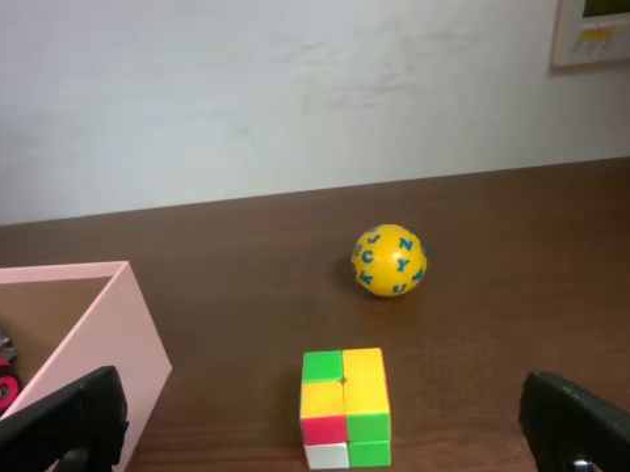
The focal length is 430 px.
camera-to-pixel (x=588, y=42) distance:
0.53 m
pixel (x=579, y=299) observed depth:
0.36 m
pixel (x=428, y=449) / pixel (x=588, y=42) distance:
0.55 m
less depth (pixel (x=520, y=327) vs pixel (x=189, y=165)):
pixel (x=520, y=327)
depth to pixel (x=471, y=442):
0.26 m
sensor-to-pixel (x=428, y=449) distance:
0.26 m
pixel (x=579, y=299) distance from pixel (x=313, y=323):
0.23 m
